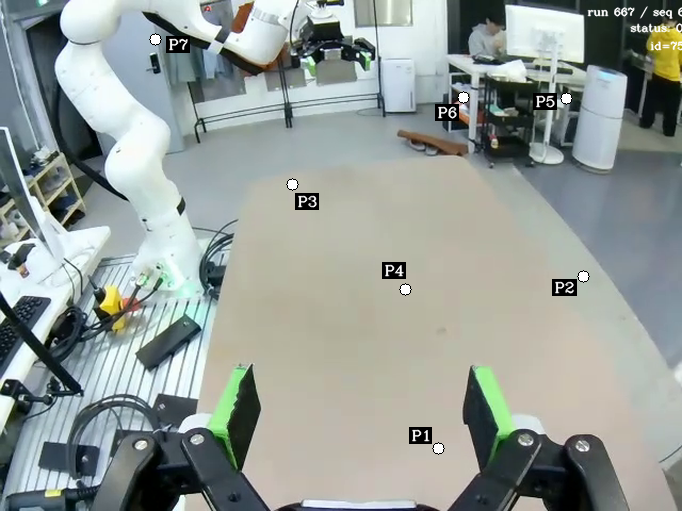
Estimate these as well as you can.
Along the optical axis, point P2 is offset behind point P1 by 1.4 m.
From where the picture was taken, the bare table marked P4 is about 0.6 m away.
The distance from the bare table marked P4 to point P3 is 0.5 m.
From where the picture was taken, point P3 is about 1.0 m away.
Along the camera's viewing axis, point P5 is 2.7 m out.
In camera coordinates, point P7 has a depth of 3.0 m.
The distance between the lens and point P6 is 3.2 m.
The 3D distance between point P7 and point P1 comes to 4.0 m.
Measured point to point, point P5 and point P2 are 1.8 m apart.
